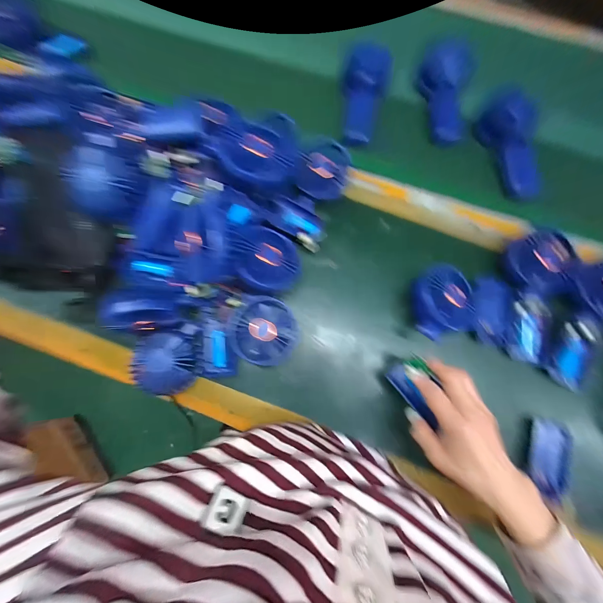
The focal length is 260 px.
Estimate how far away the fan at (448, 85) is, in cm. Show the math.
Opposite edges: (449, 38), (433, 143)
Physical span ≈ 18.6 cm
Apparent span = sqrt((449 - 433)^2 + (143 - 38)^2) = 106 px
Distance from the camera = focal length * physical span / apparent span = 260 * 18.6 / 106 = 45.6 cm
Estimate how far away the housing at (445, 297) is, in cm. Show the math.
Opposite edges: (437, 264), (437, 339)
Physical span ≈ 10.0 cm
Apparent span = 339 - 264 = 75 px
Distance from the camera = focal length * physical span / apparent span = 260 * 10.0 / 75 = 34.7 cm
